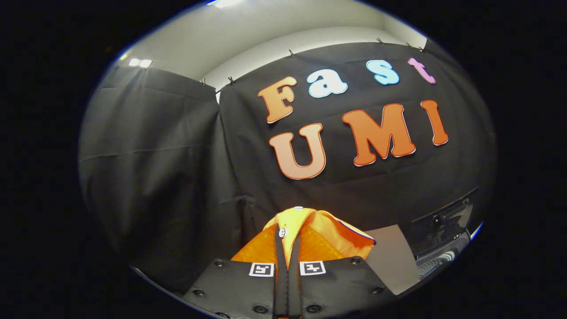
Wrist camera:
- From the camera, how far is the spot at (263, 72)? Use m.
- 0.835 m
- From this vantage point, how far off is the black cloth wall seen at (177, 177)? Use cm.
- 48.0 cm
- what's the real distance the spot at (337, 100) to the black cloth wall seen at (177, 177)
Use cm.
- 90.6 cm
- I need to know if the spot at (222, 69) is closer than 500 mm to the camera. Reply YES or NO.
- NO
